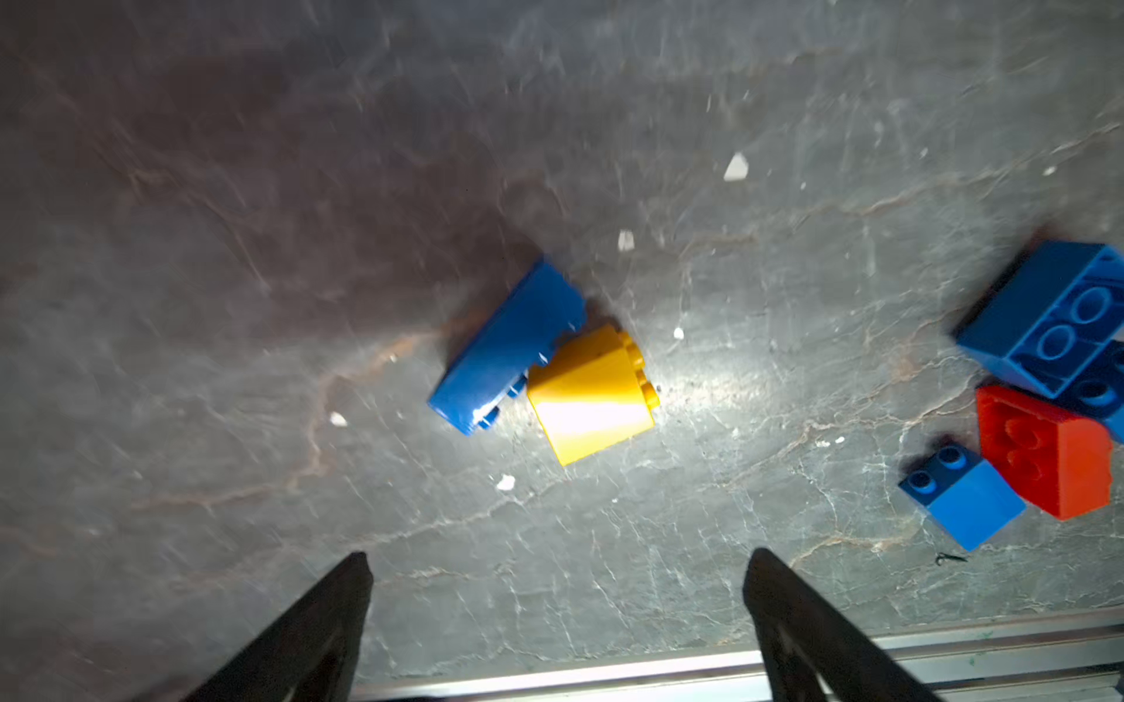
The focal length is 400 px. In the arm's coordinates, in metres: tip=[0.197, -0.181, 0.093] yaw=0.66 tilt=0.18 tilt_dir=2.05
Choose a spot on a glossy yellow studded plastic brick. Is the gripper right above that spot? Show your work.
Glossy yellow studded plastic brick: at (590, 395)
Going straight down, the gripper lands at: (548, 449)
Error right in the image ≈ 0.015 m
Error up in the image ≈ 0.020 m
Image right, in the arm's axes = (cos(yaw), sin(yaw)) = (cos(0.66), sin(0.66)) = (0.790, 0.613)
Image up, in the arm's axes = (-sin(yaw), cos(yaw)) = (-0.613, 0.790)
Move = error right * image right + error up * image up = 0.015 * (0.790, 0.613) + 0.020 * (-0.613, 0.790) = (0.000, 0.025) m
Target = tip + move = (0.197, -0.181) + (0.000, 0.025) = (0.197, -0.156) m
Distance to move = sqrt(0.000^2 + 0.025^2) = 0.025 m
Lined up (within 0.02 m)? 0.025 >= 0.02, so no
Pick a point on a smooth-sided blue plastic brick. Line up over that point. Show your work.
Smooth-sided blue plastic brick: at (508, 350)
Going straight down, the gripper lands at: (548, 449)
Error right in the image ≈ -0.014 m
Error up in the image ≈ 0.036 m
Image right, in the arm's axes = (cos(yaw), sin(yaw)) = (cos(0.66), sin(0.66)) = (0.790, 0.613)
Image up, in the arm's axes = (-sin(yaw), cos(yaw)) = (-0.613, 0.790)
Move = error right * image right + error up * image up = -0.014 * (0.790, 0.613) + 0.036 * (-0.613, 0.790) = (-0.033, 0.020) m
Target = tip + move = (0.197, -0.181) + (-0.033, 0.020) = (0.164, -0.161) m
Distance to move = sqrt((-0.033)^2 + 0.020^2) = 0.039 m
Lined up before moving (within 0.02 m)? 0.039 >= 0.02, so no
